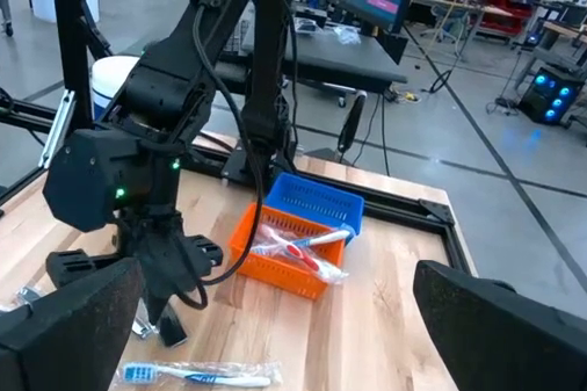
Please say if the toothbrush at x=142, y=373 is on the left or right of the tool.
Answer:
The answer is left.
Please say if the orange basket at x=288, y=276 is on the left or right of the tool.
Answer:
The answer is right.
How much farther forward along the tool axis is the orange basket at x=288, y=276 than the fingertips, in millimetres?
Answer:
It's 352 mm.
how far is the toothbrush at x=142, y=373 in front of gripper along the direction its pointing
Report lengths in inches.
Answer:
Roughly 8.6 in.
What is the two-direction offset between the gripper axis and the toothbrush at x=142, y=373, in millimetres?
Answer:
Move the gripper 119 mm left and 249 mm down.
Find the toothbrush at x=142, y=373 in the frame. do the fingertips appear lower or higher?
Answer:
The fingertips are higher in the frame.
